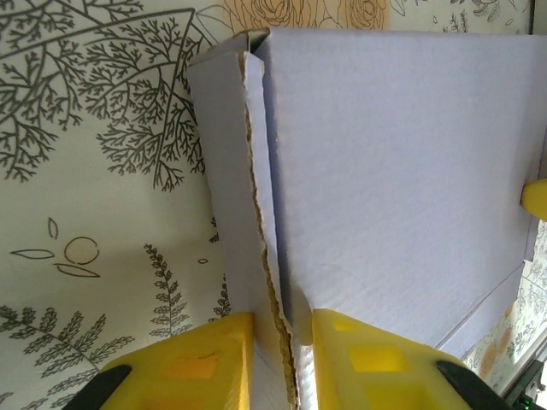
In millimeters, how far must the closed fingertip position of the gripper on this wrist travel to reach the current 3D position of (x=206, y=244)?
33

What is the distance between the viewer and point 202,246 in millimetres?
102

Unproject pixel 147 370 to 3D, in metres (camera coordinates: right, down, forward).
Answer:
(-0.025, 0.032, 0.064)

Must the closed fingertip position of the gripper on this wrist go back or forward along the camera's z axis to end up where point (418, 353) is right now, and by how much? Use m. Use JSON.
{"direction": "back", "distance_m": 0.027}

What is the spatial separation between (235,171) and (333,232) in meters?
0.032

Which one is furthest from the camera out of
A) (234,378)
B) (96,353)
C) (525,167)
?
(525,167)

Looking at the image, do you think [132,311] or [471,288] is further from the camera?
[471,288]

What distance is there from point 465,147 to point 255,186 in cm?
9.8

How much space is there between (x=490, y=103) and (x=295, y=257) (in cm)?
11.4

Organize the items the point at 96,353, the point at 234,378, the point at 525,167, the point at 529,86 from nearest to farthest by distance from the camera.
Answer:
1. the point at 234,378
2. the point at 96,353
3. the point at 529,86
4. the point at 525,167

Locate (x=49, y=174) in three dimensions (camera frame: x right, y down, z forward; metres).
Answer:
(-0.051, -0.007, 0.074)

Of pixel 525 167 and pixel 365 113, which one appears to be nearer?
pixel 365 113

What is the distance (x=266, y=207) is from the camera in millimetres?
77

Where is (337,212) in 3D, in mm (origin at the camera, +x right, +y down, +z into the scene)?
(16, 2, 90)

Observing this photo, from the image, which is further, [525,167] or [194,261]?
[525,167]

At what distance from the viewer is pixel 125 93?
81 mm

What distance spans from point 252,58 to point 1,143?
55 mm

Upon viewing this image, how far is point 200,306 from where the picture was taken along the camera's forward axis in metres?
0.105

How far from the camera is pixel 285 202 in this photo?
0.255ft

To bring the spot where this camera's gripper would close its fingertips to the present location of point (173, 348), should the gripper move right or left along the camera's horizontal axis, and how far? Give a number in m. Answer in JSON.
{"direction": "left", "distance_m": 0.024}

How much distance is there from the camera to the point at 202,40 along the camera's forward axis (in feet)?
0.294

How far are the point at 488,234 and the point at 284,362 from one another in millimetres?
136

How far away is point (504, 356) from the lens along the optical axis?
348 mm

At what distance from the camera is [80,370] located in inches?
3.40

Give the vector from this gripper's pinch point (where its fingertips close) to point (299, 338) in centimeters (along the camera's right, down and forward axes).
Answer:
(0.4, 0.1, -0.5)

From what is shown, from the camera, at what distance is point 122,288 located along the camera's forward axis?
0.089m

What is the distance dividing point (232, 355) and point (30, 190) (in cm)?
5.7
